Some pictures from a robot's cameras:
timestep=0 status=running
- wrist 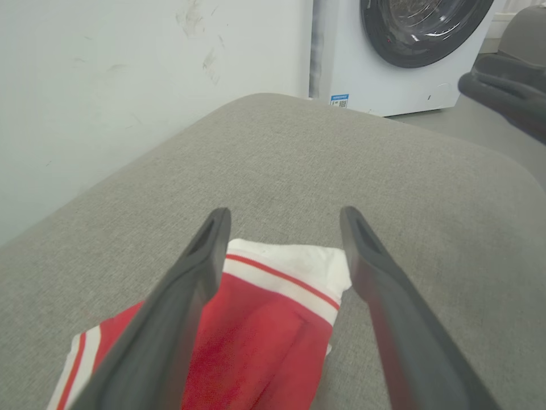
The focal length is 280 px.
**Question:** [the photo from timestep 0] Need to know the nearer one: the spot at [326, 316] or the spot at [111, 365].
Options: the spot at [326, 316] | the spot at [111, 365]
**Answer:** the spot at [111, 365]

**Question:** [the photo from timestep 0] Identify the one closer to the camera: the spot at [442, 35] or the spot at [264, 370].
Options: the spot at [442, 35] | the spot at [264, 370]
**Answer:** the spot at [264, 370]

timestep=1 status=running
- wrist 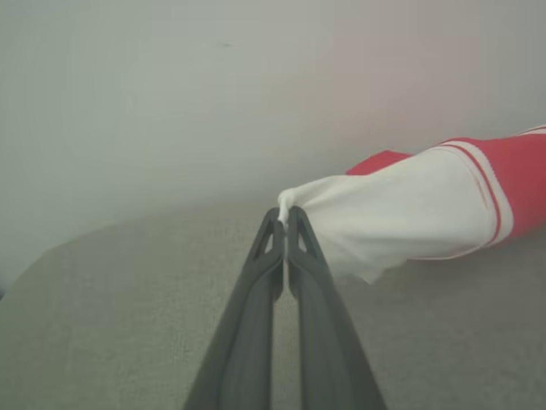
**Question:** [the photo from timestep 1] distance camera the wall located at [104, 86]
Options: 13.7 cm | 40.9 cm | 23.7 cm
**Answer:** 40.9 cm

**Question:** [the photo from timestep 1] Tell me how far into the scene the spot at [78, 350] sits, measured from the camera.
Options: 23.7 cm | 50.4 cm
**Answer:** 23.7 cm

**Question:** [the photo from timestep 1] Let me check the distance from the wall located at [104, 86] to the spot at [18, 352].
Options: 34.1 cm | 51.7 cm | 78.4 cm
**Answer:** 34.1 cm

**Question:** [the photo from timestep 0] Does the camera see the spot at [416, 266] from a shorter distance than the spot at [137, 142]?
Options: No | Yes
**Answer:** Yes

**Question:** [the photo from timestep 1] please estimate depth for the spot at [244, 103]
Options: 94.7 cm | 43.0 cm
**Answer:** 43.0 cm

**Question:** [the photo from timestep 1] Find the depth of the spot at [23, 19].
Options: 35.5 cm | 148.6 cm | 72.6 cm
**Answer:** 35.5 cm

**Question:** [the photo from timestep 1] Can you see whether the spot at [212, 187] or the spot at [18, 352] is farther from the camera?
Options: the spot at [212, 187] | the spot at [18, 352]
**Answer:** the spot at [212, 187]

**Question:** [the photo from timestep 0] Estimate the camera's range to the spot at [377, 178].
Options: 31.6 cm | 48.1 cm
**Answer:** 31.6 cm

